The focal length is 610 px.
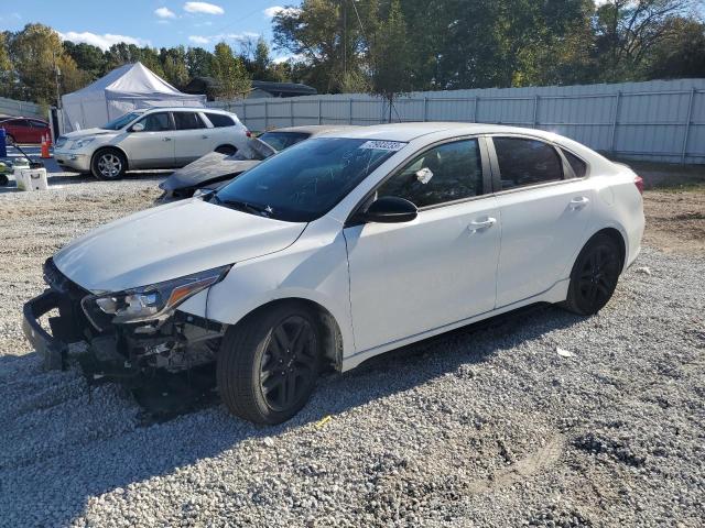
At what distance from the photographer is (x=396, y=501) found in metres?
2.87

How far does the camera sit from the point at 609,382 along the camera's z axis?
4.05 m

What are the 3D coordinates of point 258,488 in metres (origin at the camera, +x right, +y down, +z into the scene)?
(-0.45, 1.08, 2.93)

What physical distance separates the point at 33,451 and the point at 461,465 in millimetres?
2252

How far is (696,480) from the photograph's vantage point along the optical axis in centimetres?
301

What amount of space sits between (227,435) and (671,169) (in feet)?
53.7

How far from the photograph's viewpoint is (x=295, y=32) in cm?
5691

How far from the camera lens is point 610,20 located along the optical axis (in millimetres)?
36281

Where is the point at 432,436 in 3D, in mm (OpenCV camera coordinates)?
(446, 962, 3402)

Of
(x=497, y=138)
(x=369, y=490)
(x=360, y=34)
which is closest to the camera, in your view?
(x=369, y=490)

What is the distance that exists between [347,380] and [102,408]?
60.2 inches

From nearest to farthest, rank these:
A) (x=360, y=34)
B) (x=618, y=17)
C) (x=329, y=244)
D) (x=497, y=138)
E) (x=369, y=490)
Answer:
(x=369, y=490) → (x=329, y=244) → (x=497, y=138) → (x=618, y=17) → (x=360, y=34)

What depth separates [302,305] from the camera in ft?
11.2

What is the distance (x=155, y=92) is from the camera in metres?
24.0

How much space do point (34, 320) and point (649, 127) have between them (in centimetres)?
1829

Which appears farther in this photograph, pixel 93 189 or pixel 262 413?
pixel 93 189

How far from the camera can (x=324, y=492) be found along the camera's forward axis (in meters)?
2.93

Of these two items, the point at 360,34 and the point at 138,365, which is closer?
the point at 138,365

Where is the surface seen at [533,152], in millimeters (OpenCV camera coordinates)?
(1405, -867, 4727)

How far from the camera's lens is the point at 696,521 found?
2.73 meters

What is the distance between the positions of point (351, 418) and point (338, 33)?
5443cm

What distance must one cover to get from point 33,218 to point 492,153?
8402 millimetres

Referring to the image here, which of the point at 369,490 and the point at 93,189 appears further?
the point at 93,189
